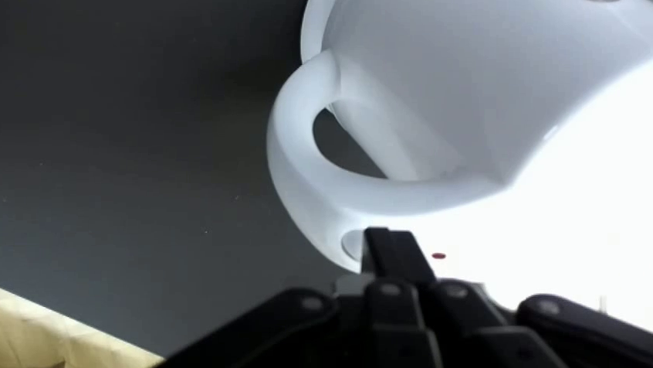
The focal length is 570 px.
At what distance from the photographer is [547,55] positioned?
19.7 centimetres

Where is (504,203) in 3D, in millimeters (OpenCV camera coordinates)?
(60, 7, 196)

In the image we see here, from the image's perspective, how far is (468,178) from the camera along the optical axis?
202 millimetres

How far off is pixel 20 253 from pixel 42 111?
0.10m

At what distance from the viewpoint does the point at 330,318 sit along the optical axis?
0.388ft

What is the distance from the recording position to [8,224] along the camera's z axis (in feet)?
1.05

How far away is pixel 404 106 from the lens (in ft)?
0.79

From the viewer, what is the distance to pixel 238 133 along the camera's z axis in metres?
0.34

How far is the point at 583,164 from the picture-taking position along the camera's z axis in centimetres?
19.5

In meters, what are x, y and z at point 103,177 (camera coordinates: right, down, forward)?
(-0.132, -0.004, 0.327)

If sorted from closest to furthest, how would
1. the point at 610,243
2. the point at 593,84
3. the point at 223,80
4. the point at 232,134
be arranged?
the point at 593,84 → the point at 610,243 → the point at 223,80 → the point at 232,134

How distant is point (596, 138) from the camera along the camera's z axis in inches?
7.47

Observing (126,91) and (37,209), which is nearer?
(126,91)

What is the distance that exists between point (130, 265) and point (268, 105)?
0.15 m

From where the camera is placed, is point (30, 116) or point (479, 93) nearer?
point (479, 93)

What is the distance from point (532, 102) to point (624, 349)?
0.10 m

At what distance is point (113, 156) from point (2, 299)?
1.16m

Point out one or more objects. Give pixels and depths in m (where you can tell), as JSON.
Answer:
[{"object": "kettle", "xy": [449, 69], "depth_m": 0.221}, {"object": "pale oval switch", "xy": [351, 243]}, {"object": "black table", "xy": [62, 117], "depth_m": 0.296}]
